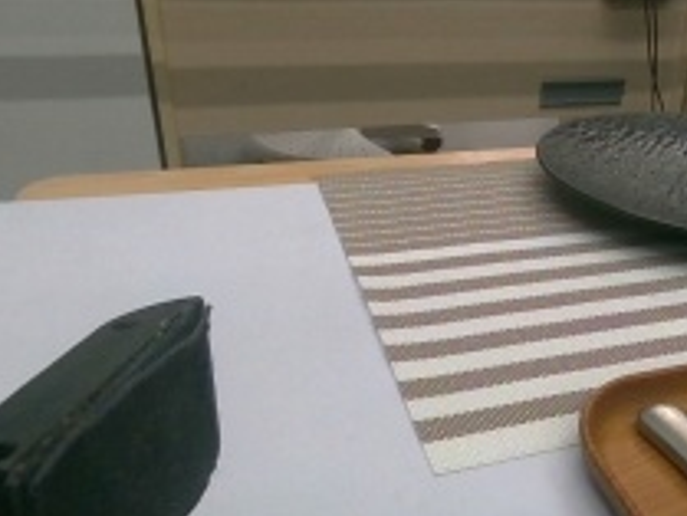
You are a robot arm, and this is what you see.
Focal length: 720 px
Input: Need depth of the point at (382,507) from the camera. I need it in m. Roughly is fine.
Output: 0.21
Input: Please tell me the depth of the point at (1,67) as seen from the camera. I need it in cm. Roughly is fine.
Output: 130
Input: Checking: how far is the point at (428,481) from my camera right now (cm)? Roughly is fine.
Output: 21
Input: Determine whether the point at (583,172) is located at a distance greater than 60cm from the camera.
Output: no
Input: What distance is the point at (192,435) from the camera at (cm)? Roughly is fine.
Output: 9
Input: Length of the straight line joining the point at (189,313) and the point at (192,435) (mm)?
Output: 15
